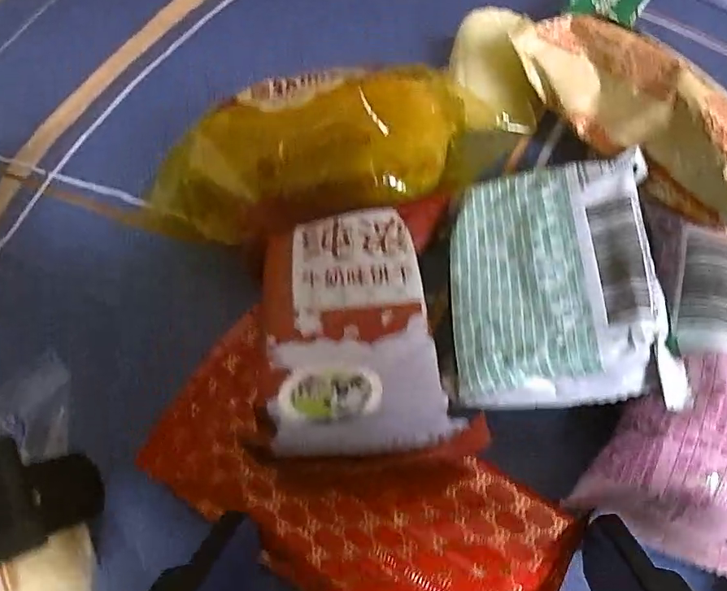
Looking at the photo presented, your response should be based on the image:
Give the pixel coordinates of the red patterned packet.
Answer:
(391, 523)

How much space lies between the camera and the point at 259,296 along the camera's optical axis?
174 mm

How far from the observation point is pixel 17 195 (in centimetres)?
22.0

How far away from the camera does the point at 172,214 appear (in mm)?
190

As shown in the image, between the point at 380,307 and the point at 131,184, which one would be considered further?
the point at 131,184

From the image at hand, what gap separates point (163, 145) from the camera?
21.6 cm

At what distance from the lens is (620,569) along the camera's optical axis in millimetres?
77

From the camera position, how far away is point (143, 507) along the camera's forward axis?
144mm

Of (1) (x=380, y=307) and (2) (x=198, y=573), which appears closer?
(2) (x=198, y=573)

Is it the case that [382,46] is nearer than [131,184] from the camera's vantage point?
No

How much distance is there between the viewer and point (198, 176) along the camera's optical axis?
169 millimetres

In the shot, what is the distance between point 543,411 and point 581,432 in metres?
0.014

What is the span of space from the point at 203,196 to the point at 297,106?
46mm

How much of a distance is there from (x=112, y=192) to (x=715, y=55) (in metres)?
0.341

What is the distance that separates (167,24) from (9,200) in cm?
14.7

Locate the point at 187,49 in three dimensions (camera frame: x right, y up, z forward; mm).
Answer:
(-104, 146, 254)

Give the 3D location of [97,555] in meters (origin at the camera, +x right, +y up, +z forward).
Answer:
(-0.096, -0.084, 0.138)

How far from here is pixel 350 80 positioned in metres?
0.171
